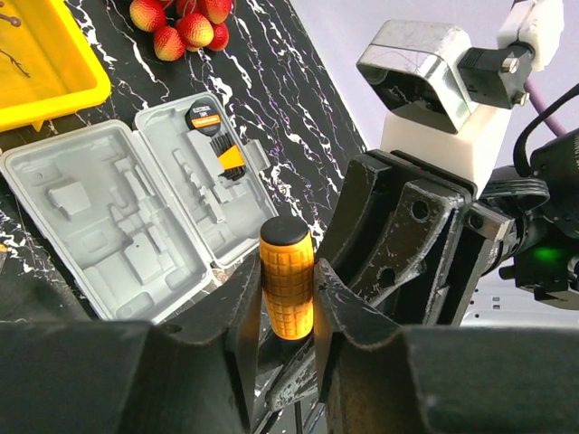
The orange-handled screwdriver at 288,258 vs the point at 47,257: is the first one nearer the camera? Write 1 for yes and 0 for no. 1
